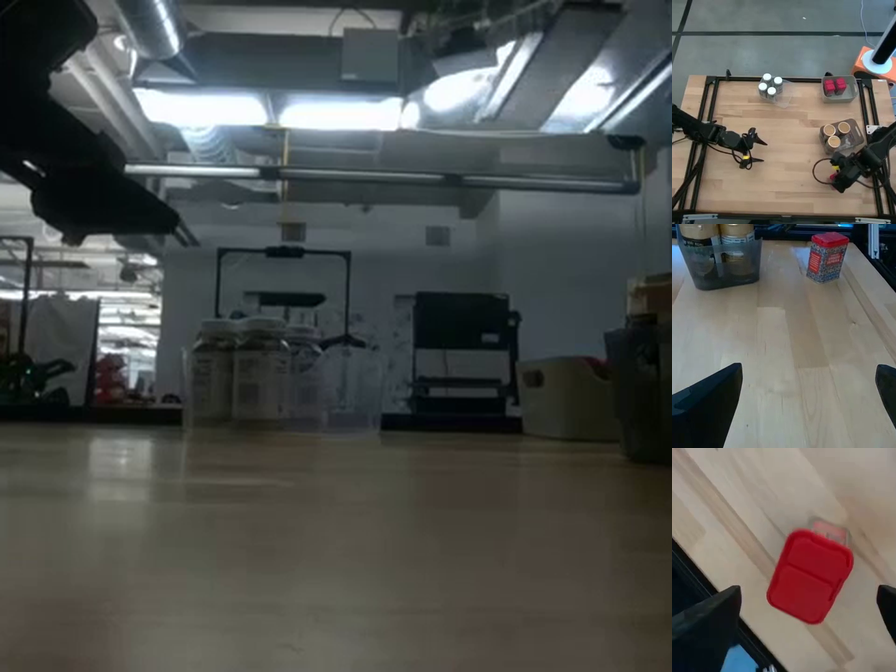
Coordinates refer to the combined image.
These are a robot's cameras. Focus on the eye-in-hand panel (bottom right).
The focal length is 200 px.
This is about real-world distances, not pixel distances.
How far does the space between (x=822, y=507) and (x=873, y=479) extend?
5.2 centimetres

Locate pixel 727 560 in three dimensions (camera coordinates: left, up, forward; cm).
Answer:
(6.8, 0.0, 25.3)

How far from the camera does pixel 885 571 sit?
0.20 m

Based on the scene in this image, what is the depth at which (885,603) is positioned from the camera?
0.320 ft

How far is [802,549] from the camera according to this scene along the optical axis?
13.4 centimetres

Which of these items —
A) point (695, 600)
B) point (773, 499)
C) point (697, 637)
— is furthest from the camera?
point (695, 600)

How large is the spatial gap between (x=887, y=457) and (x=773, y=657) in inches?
10.64

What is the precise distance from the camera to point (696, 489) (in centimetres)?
23.6

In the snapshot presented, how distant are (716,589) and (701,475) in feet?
0.46

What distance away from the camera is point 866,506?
0.620ft

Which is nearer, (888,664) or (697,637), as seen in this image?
(697,637)

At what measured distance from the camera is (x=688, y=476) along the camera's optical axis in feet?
0.77

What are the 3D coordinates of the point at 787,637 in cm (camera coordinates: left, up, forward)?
(-0.5, -10.0, 26.4)

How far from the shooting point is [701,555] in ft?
0.86

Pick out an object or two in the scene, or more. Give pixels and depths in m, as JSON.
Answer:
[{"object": "red spice packet", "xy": [810, 575], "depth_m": 0.138}]

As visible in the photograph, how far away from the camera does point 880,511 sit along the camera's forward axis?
0.613 feet

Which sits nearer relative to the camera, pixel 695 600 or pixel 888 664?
pixel 888 664

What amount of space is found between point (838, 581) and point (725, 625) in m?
0.08
